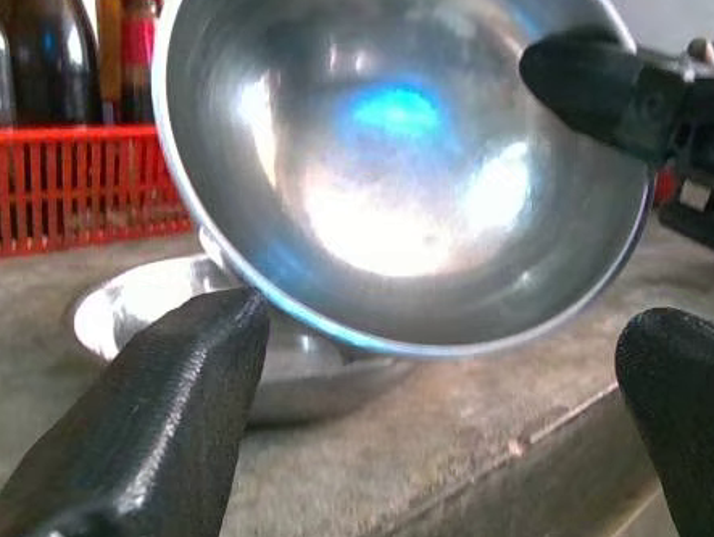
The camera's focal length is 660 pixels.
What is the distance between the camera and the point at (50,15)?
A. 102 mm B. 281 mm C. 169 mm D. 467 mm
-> D. 467 mm
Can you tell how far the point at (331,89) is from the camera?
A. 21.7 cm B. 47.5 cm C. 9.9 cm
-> A. 21.7 cm
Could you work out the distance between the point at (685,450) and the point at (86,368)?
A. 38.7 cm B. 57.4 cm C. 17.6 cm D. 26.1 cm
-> D. 26.1 cm
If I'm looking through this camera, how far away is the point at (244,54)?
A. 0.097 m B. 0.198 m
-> B. 0.198 m
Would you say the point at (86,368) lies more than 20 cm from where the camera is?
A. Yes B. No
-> A. Yes
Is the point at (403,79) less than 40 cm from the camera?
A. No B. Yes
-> B. Yes
